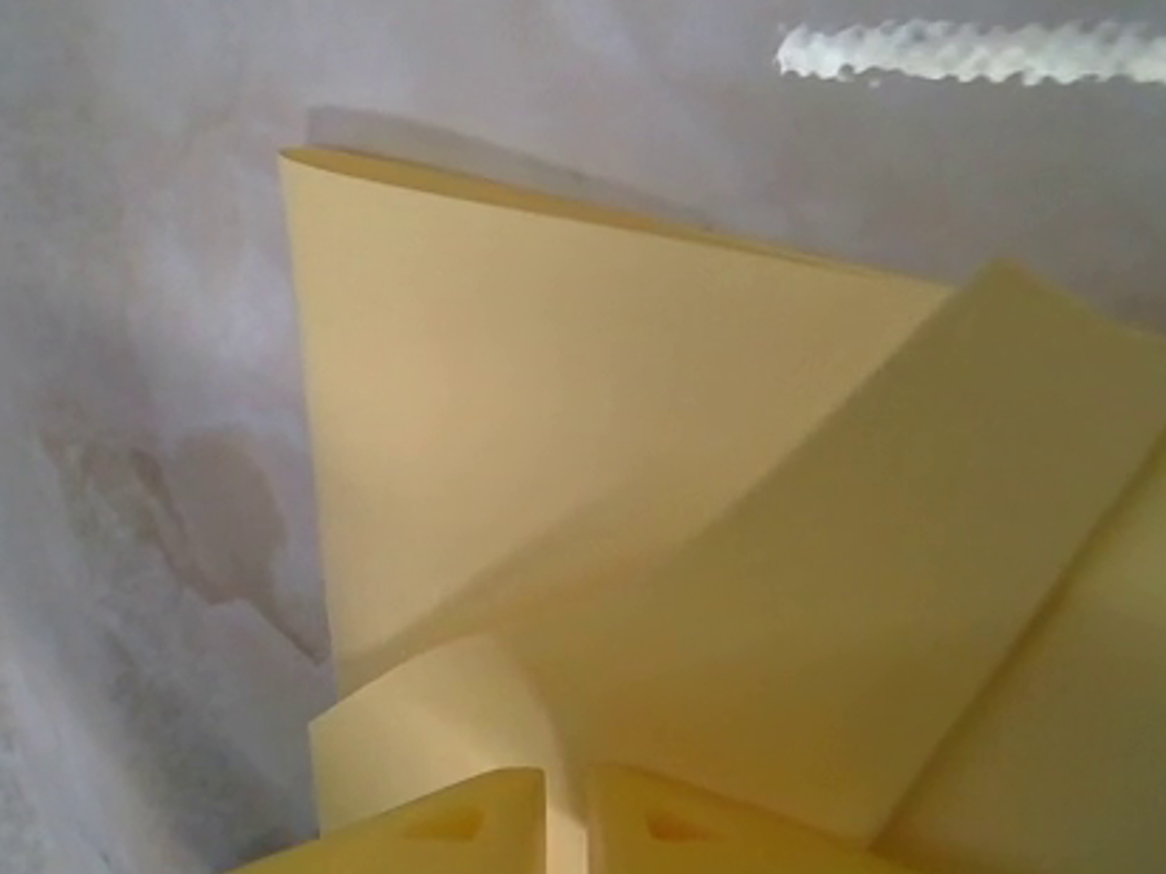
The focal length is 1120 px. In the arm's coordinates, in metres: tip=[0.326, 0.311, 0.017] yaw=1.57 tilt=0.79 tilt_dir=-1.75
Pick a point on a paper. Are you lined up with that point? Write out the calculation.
Paper: at (592, 388)
Going straight down, the gripper lands at: (621, 786)
Offset right in the picture ≈ -0.002 m
Offset up in the picture ≈ 0.037 m
Picture right, in the arm's axes = (cos(yaw), sin(yaw)) = (cos(1.57), sin(1.57)) = (0.001, 1.000)
Picture up, in the arm's axes = (-sin(yaw), cos(yaw)) = (-1.000, 0.001)
Move = offset right · picture right + offset up · picture up = -0.002 · (0.001, 1.000) + 0.037 · (-1.000, 0.001) = (-0.037, -0.002) m
Target = tip + move = (0.326, 0.311) + (-0.037, -0.002) = (0.289, 0.309) m
Distance to move = √((-0.037)² + (-0.002)²) = 0.037 m
Lined up (within 0.02 m)? 0.037 ≥ 0.02, so no
